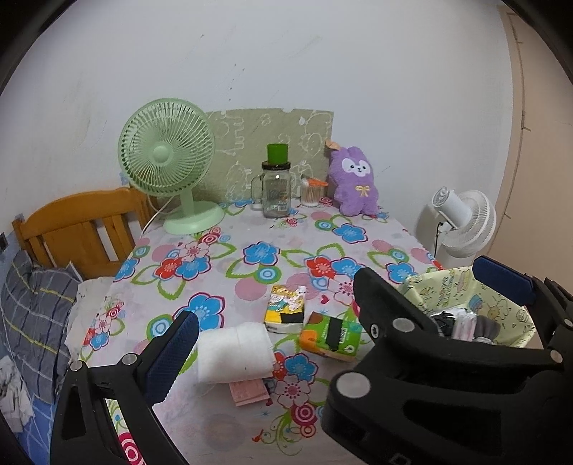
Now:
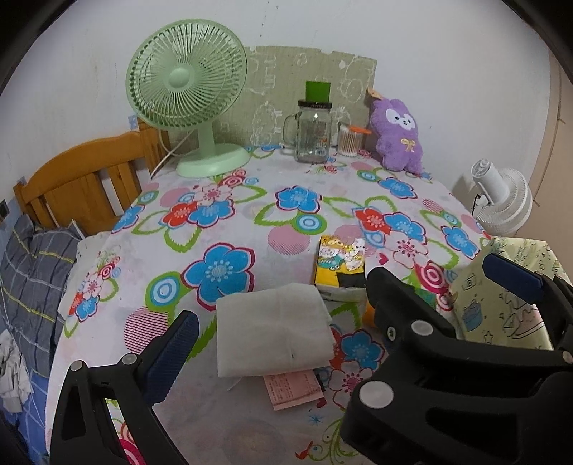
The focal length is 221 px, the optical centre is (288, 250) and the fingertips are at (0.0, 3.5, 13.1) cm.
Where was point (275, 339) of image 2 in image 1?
[236, 358]
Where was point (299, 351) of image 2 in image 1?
[250, 366]
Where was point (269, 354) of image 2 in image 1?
[231, 367]
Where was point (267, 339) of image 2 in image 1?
[231, 358]
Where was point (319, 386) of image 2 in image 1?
[266, 390]
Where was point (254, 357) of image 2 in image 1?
[221, 370]
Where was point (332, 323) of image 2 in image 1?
[277, 349]
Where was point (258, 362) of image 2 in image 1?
[224, 373]
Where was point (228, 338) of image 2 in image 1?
[206, 358]
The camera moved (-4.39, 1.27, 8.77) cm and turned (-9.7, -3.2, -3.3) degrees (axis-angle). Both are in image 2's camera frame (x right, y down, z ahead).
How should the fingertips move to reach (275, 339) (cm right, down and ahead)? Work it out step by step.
Same point in image 1: (236, 358)
Lens distortion: too large to triangulate
Depth by eye: about 15.5 cm
Right of the camera: about -1.0 cm
Down from the camera: about 6.6 cm
From the fingertips = (right, down, depth) - fingertips = (-1.0, 6.6, 15.5) - (0.0, 3.5, 13.1) = (-1.0, 3.1, 2.4) cm
Between the fingers? no
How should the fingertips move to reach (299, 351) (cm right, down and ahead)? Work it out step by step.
Same point in image 1: (250, 366)
Lens distortion: too large to triangulate
Depth by eye: about 14.9 cm
Right of the camera: about 0.8 cm
Down from the camera: about 7.4 cm
From the fingertips = (right, down, depth) - fingertips = (0.8, 7.4, 14.9) - (0.0, 3.5, 13.1) = (0.8, 3.9, 1.8) cm
Between the fingers? no
